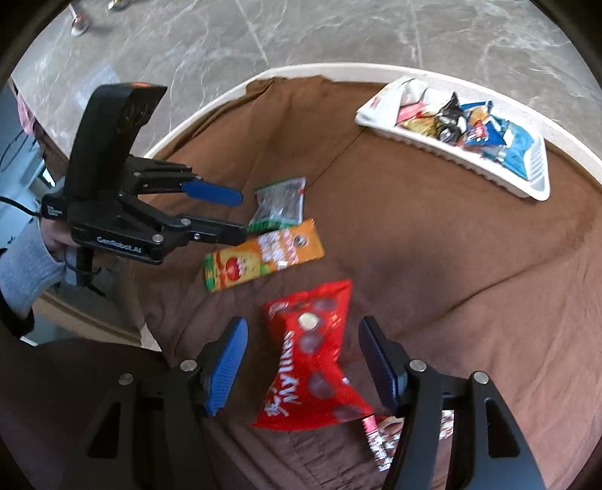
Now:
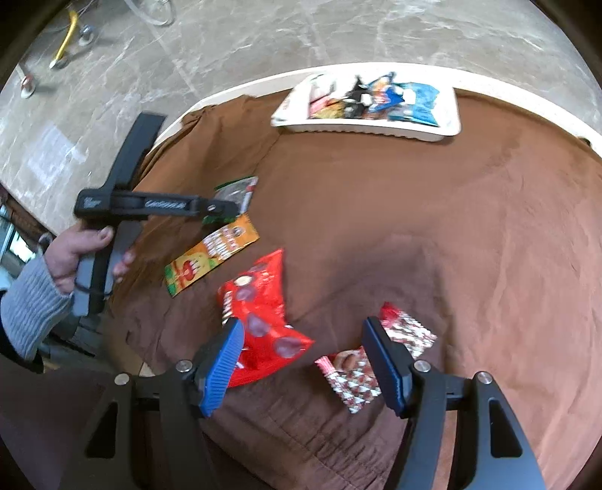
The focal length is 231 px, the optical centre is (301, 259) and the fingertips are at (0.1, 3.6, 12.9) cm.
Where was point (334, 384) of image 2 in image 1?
[372, 443]
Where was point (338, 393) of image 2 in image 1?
[373, 451]
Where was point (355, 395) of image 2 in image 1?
[388, 456]
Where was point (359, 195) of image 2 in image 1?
[442, 239]
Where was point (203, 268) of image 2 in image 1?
[251, 271]
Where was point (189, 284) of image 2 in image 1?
[232, 284]
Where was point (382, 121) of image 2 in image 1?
[475, 156]
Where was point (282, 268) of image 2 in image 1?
[349, 306]
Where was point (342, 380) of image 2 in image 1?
[380, 440]
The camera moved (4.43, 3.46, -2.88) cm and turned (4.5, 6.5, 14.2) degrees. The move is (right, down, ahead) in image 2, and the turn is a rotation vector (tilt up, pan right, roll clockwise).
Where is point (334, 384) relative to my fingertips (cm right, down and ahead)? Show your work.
Match in image 1: (372, 443)
Lens distortion: too large to triangulate
Depth by eye ≈ 14.2 cm
Right of the camera ≈ 2.3 cm
Down from the camera ≈ 8.7 cm
Offset = (right, down, depth) − fingertips = (2.3, 8.7, 14.2) − (0.1, 3.6, 12.9) = (2.2, 5.1, 1.3) cm
Between the fingers? no
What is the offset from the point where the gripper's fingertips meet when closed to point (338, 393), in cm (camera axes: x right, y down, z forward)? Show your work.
Match in image 1: (373, 451)
Lens distortion: too large to triangulate
Depth by eye ≈ 13.9 cm
Right of the camera ≈ 2.5 cm
Down from the camera ≈ 9.3 cm
Offset = (right, down, depth) − fingertips = (2.5, 9.3, 13.9) − (0.1, 3.6, 12.9) = (2.4, 5.7, 1.0) cm
Between the fingers? no
